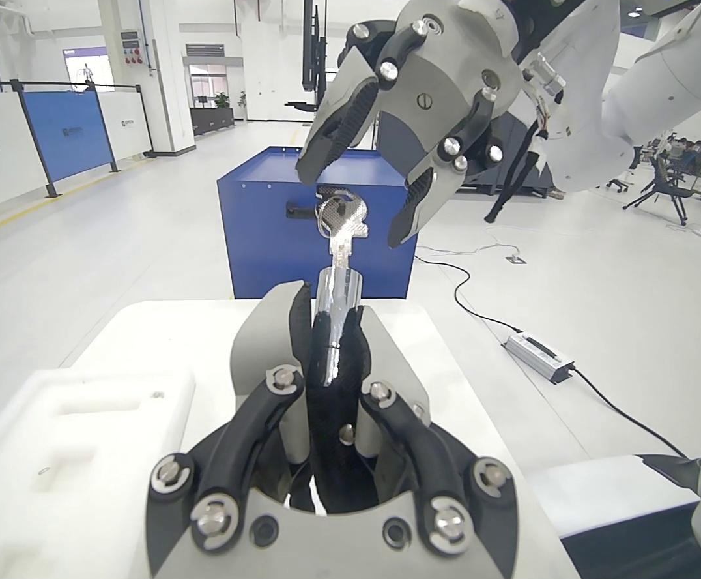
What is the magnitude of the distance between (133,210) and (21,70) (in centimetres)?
349.0

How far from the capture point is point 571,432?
1120 millimetres

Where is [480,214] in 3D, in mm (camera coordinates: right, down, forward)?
(1443, -833, 3589)

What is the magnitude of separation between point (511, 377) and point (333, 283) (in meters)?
1.471

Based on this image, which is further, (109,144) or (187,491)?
(109,144)

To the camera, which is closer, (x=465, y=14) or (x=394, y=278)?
(x=465, y=14)

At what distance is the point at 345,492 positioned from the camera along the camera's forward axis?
0.320 feet

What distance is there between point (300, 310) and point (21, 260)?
116.84 inches

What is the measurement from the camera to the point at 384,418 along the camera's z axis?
0.078 m

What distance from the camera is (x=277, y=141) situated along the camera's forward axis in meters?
5.824

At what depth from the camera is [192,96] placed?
6288 mm

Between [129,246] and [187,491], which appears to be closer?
[187,491]

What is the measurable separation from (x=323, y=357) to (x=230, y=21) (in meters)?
8.093

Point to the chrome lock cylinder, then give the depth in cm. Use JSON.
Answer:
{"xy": [337, 295], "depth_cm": 12.7}

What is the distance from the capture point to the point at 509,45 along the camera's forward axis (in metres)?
0.172

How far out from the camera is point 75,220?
2686 millimetres

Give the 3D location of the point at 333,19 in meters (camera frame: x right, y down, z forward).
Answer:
(-0.282, -4.664, 5.480)

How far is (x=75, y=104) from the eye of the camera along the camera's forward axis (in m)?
3.726

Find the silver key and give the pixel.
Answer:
(341,220)
